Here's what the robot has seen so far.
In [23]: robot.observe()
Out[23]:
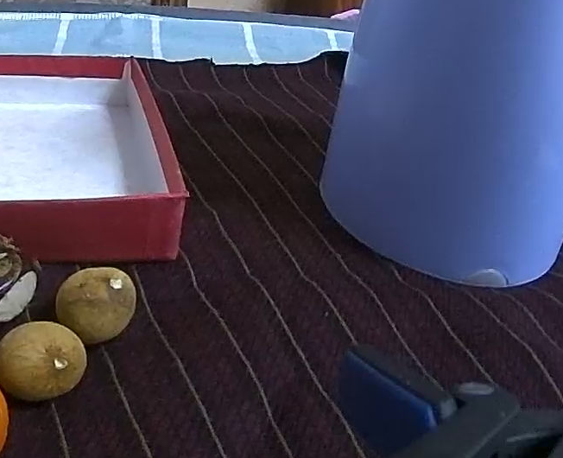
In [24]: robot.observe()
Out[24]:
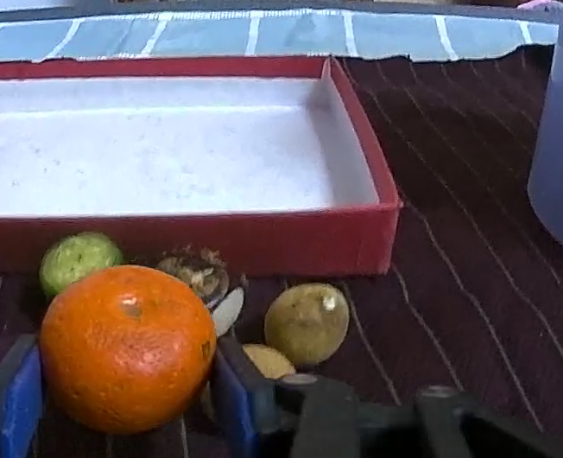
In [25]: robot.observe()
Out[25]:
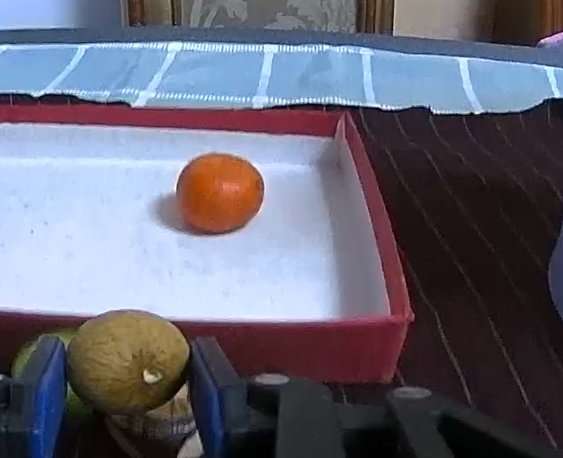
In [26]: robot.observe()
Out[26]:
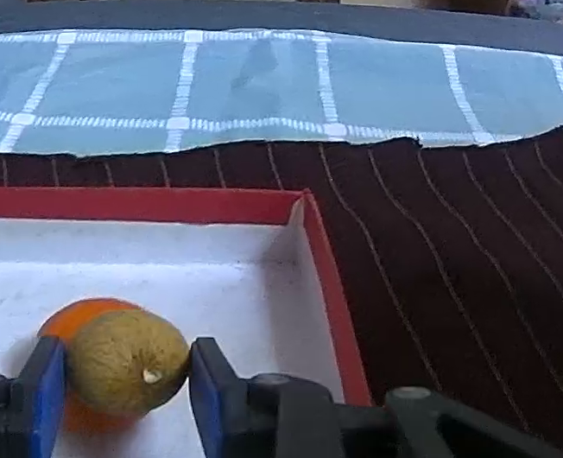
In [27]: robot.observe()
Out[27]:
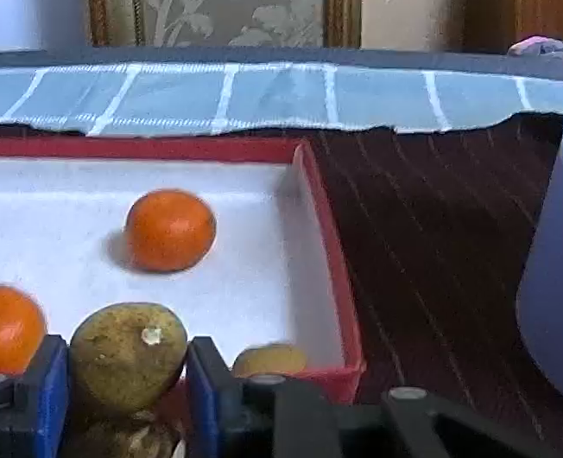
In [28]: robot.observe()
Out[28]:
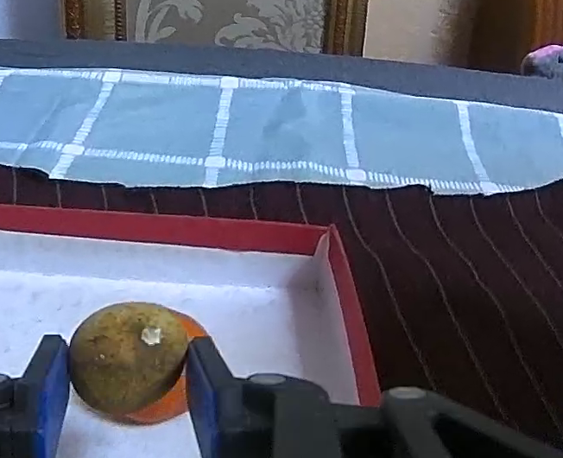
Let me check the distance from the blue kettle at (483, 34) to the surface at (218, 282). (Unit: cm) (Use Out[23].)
16.0 cm
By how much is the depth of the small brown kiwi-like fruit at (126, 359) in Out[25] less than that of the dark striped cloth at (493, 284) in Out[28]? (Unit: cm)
18.9 cm
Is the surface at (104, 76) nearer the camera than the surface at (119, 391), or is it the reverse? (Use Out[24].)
The surface at (119, 391)
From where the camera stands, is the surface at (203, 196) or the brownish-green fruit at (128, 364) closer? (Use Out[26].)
The brownish-green fruit at (128, 364)
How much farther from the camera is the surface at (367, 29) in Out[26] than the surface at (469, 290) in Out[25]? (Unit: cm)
16.8 cm
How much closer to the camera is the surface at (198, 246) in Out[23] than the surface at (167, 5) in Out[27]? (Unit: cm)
57.5 cm
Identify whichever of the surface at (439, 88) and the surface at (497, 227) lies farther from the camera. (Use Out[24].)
The surface at (439, 88)
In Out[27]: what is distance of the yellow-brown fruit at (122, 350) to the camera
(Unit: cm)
13.2 cm
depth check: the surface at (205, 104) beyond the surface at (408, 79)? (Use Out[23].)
Yep
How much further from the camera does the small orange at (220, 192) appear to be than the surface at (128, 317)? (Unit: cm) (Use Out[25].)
17.3 cm
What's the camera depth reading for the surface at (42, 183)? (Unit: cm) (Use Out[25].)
36.0 cm
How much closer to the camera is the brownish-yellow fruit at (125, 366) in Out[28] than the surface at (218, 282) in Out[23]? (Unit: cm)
14.5 cm
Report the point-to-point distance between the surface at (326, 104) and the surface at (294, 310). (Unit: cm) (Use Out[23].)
26.1 cm
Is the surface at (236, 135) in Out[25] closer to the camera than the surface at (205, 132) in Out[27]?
Yep
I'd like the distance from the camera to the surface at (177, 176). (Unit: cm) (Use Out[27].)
37.4 cm
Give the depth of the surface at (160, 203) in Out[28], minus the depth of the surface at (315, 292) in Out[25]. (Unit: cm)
5.1 cm
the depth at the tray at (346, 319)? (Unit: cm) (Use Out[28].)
25.2 cm
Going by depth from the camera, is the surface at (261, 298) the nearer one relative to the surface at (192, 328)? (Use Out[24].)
Nope
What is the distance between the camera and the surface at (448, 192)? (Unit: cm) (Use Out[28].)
40.1 cm
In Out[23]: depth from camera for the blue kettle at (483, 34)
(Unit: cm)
26.7 cm
